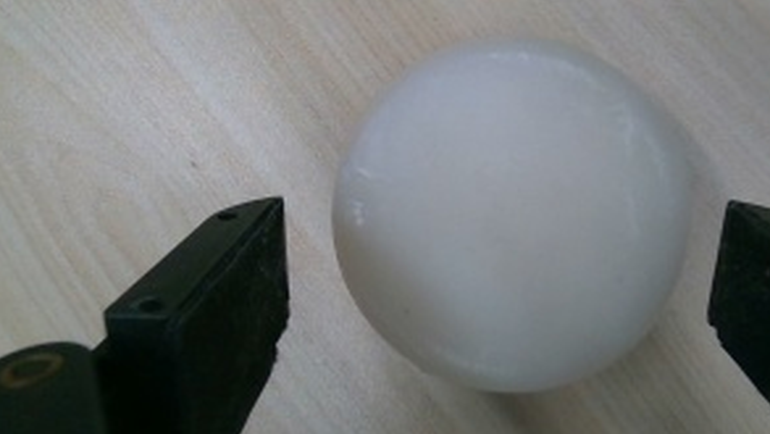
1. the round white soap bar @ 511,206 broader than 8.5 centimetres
no
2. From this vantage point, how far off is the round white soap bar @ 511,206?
96 millimetres
